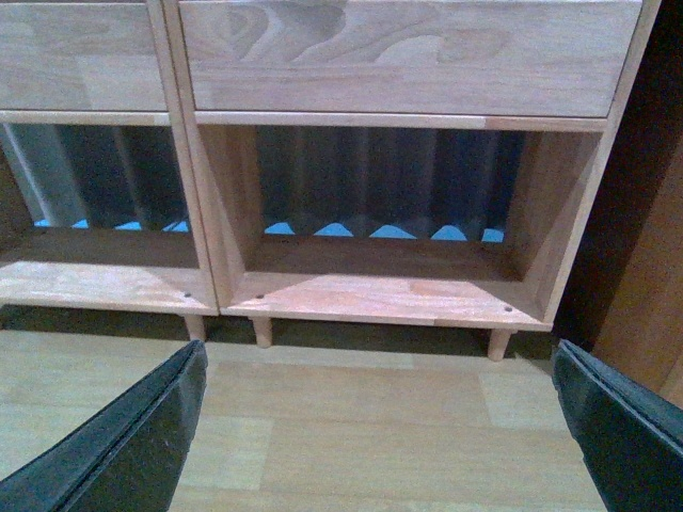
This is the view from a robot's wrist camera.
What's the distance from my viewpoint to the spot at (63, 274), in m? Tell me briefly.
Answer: 0.863 m from the camera.
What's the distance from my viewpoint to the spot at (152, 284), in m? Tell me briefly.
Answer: 0.814 m from the camera.
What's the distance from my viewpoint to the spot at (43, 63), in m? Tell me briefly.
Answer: 0.541 m from the camera.
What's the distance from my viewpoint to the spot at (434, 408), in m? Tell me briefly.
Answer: 0.738 m from the camera.
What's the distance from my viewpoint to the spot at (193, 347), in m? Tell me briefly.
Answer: 0.095 m from the camera.
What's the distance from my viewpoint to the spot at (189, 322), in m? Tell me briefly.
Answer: 0.798 m from the camera.
